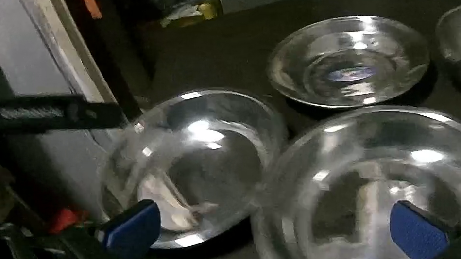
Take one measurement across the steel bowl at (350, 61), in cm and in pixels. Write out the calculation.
Actual size ≈ 16.0 cm
Edges: (267, 73), (428, 51)
Size in pixels = √((428 − 267)² + (73 − 51)²) = 162 px
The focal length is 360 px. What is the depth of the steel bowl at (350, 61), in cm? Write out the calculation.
Distance from the camera = focal length × actual size ÷ size in pixels = 360 × 16.0 ÷ 162 = 35.6 cm
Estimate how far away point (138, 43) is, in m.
1.540
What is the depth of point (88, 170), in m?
1.064
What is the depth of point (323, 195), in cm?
24.5
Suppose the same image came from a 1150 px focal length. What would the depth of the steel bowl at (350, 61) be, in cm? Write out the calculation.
Distance from the camera = focal length × actual size ÷ size in pixels = 1150 × 16.0 ÷ 162 = 113.6 cm
